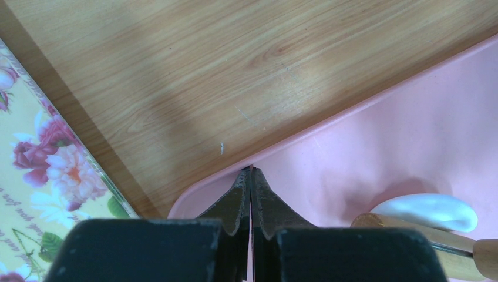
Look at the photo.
- With fingertips that can travel 200 mm in a straight line, would the gripper manage to reach the floral cloth at (59, 191)? Reply YES or NO.
- YES
- In the frame, is the pink tray at (410, 143) to the right or to the left of the floral cloth at (59, 191)?
- Right
- Based on this photo, does the wooden roller at (467, 257) appear right of the end effector? Reply YES or NO.
- YES
- Looking from the floral cloth at (59, 191) in the image, is the wooden roller at (467, 257) up or down?
- Down
